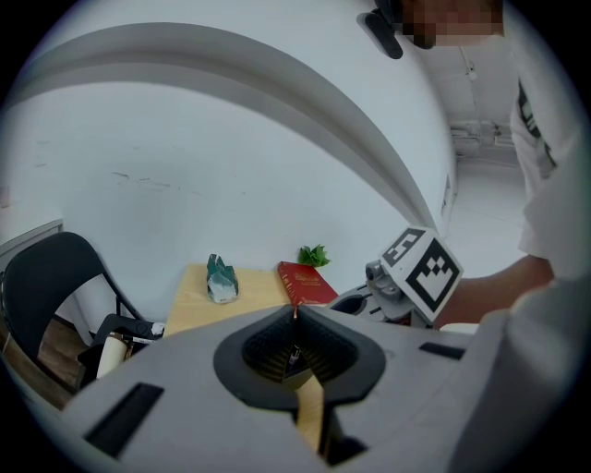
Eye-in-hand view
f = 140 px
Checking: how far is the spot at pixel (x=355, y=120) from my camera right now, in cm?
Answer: Roughly 47cm
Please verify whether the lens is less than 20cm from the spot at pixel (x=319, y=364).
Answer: Yes
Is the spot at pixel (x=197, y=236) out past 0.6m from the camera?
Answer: No
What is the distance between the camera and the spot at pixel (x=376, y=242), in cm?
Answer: Roughly 97cm
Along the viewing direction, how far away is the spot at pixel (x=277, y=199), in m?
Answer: Roughly 0.55m
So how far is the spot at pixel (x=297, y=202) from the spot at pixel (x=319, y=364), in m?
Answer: Roughly 0.57m
